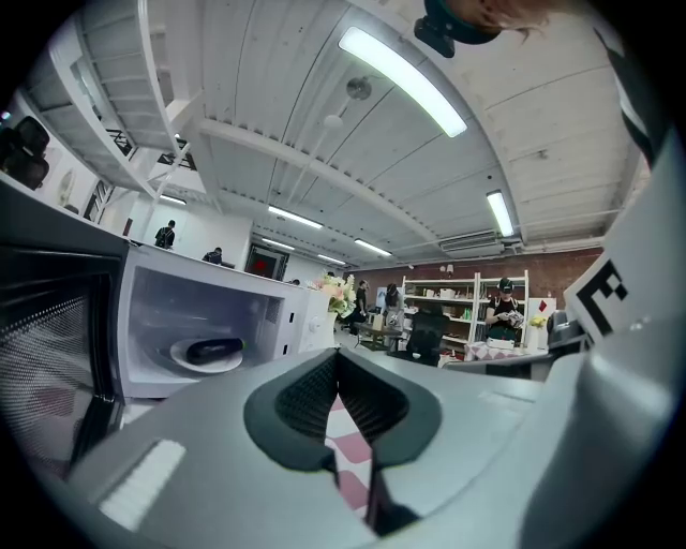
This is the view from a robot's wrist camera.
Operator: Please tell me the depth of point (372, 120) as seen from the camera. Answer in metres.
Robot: 1.38 meters
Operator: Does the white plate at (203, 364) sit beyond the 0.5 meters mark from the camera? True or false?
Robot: false
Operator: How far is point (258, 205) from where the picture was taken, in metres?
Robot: 3.52 meters
